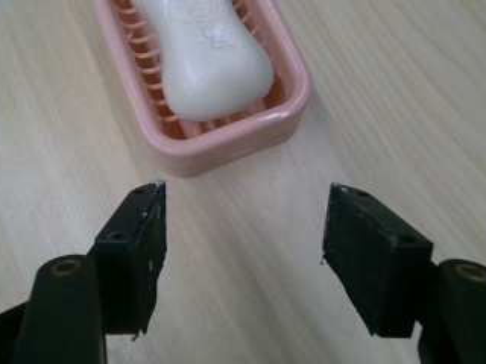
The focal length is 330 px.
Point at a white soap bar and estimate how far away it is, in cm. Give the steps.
Pixel: (217, 65)
Edges: (163, 63), (251, 33)
Apparent span = √((251 - 163)² + (63 - 33)²) = 93 px
Actual span ≈ 4.1 cm
Depth = focal length · actual span / apparent span = 330 · 4.1 / 93 = 14.5 cm
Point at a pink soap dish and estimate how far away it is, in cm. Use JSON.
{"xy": [195, 146], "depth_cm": 14.6}
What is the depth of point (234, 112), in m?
0.153
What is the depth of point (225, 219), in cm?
17.3
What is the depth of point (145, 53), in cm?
16.3
